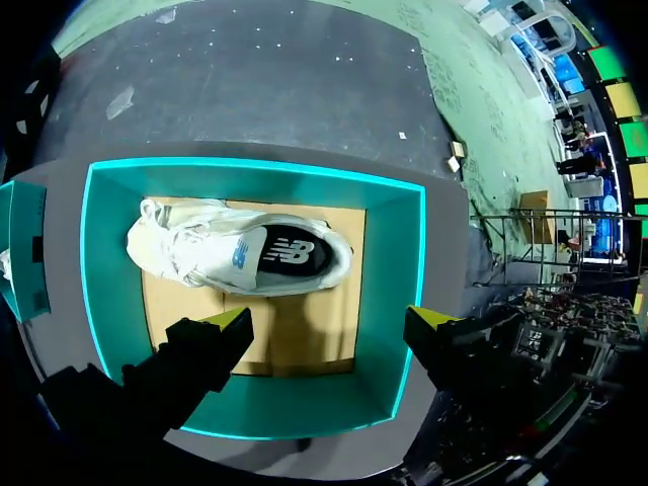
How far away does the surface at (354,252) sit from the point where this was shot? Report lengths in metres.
0.33 m.
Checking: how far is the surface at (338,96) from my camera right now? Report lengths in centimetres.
Looks like 117 cm.
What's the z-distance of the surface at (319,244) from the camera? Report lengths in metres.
Close to 0.26 m.
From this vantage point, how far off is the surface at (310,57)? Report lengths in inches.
The depth is 44 in.
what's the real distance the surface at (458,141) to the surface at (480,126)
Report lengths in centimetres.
62 cm
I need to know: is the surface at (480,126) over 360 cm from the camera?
no
